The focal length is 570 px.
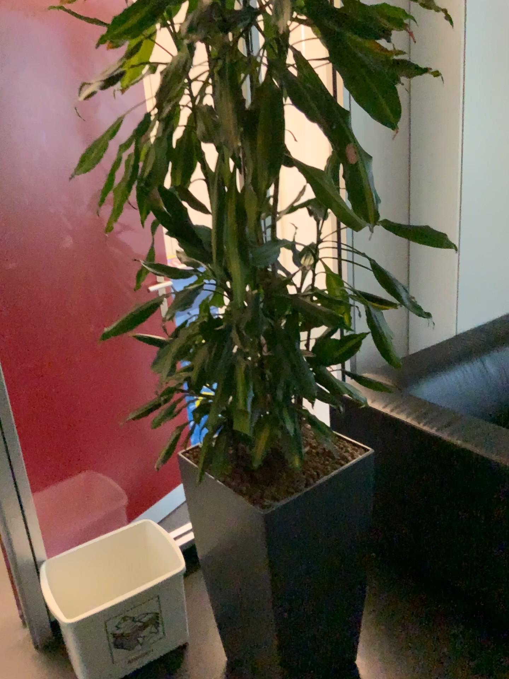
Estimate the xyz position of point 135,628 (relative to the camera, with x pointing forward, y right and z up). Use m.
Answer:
(1.76, -0.37, -0.92)

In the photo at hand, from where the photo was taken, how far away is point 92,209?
2.05 meters

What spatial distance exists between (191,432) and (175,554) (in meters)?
0.74

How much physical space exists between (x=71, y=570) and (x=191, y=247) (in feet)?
4.21

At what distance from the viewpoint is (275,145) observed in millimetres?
926

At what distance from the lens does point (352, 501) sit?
1.53m

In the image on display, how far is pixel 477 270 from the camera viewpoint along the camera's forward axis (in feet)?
8.40

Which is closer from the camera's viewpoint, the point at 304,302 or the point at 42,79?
the point at 304,302

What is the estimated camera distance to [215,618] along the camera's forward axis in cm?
176

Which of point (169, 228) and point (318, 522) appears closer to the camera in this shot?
point (169, 228)

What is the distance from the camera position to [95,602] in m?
1.95

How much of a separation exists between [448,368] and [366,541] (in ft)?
3.06

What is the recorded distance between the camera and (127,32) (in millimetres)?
1108

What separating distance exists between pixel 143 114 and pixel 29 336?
952 millimetres

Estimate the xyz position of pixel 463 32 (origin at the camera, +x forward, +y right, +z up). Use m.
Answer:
(2.30, 0.86, 1.22)

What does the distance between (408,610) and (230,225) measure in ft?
5.07

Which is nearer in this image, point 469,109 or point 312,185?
point 312,185

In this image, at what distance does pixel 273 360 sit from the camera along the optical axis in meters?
1.18

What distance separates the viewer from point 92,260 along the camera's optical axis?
209 centimetres

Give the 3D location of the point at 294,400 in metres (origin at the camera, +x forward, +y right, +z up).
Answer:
(1.34, 0.10, -0.16)

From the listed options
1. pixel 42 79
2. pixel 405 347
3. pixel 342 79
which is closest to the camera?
pixel 342 79

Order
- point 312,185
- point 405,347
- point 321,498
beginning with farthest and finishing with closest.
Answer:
point 405,347, point 321,498, point 312,185

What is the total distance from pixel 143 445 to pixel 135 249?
2.71ft
